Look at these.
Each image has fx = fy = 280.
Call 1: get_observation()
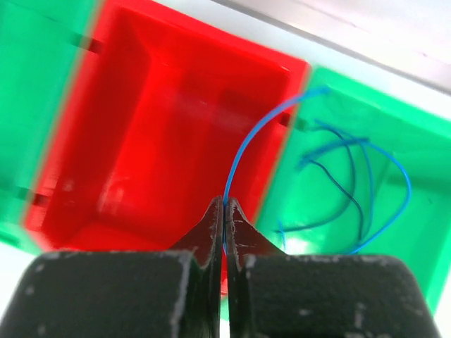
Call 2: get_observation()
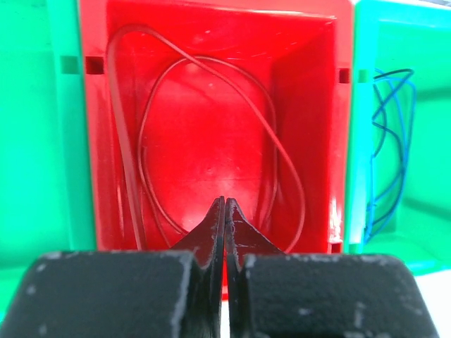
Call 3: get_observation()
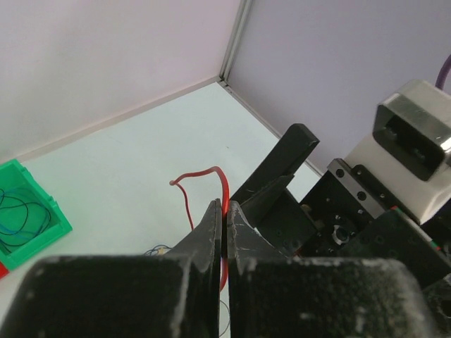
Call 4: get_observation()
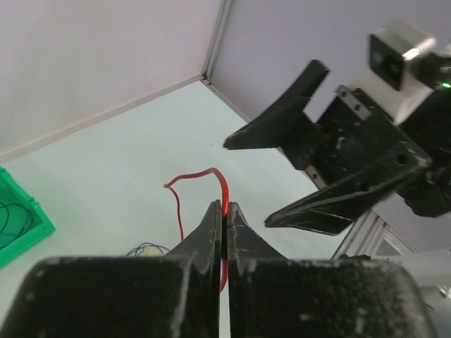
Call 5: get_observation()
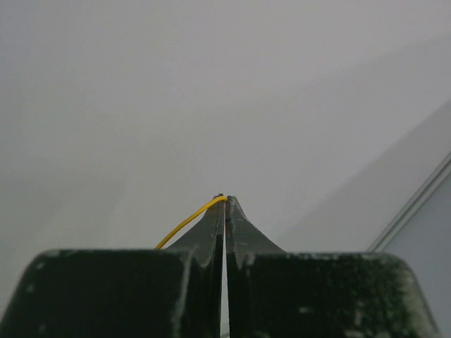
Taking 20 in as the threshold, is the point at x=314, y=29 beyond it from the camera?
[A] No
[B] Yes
A
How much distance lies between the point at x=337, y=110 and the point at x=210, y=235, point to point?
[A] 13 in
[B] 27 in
A
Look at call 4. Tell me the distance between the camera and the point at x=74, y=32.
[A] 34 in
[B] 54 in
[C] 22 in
C
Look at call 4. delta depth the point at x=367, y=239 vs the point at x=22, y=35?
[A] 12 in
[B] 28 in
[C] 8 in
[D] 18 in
A
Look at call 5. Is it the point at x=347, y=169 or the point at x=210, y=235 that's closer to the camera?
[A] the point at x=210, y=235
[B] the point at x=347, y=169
A
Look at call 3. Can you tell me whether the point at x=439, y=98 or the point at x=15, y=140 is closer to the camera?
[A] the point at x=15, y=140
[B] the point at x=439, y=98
B
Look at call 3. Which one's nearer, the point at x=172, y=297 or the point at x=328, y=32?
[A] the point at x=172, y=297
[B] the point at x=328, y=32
A
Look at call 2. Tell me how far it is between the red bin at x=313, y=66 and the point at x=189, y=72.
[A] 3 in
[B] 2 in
A
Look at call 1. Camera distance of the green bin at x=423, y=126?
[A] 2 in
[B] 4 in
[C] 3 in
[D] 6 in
D
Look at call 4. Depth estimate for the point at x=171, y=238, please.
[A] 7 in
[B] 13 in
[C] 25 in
C
